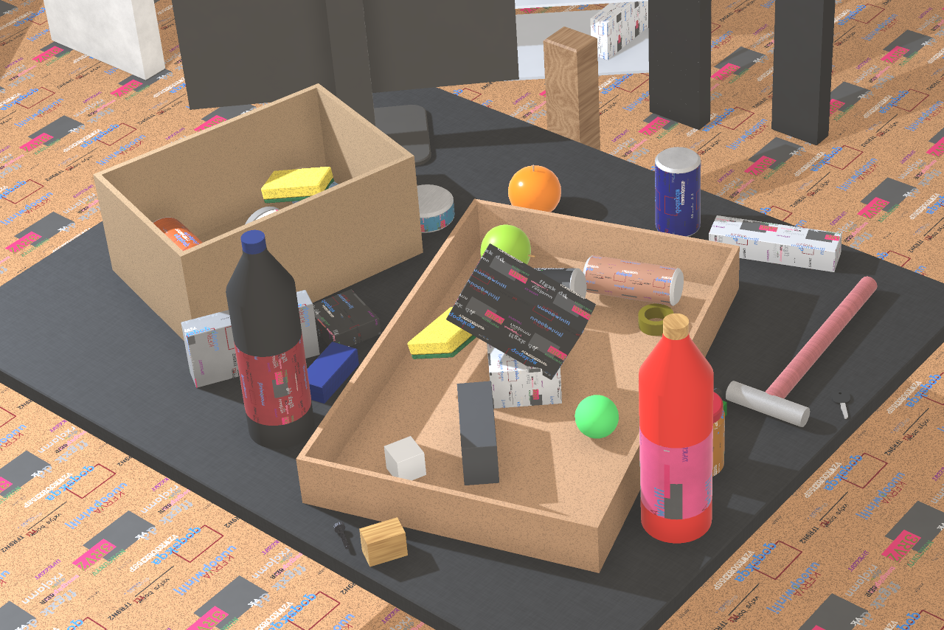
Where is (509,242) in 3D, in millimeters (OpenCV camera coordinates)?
(54, -103, 2989)

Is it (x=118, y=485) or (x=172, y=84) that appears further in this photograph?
(x=172, y=84)

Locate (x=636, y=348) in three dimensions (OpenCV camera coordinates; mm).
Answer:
(225, 46, 2890)

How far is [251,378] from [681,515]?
0.58 m

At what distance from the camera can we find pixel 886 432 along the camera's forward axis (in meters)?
3.81

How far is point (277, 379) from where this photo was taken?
2.70 metres

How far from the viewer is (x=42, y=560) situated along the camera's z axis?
3683 millimetres

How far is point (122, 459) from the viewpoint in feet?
12.74

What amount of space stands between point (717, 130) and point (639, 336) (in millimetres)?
1809

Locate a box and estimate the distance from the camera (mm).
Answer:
[779, 243], 3007 mm

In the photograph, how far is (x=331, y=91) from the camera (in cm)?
328.6

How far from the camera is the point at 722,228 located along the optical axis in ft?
9.99

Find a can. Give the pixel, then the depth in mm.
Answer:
(633, 280), 2922 mm

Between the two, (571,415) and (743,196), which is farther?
(743,196)

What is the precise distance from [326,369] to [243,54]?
630 millimetres

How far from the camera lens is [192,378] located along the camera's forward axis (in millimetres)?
2894

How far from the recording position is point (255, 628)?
3521mm

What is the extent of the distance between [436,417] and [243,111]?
85.22 inches

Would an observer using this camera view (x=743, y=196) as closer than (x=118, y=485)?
No
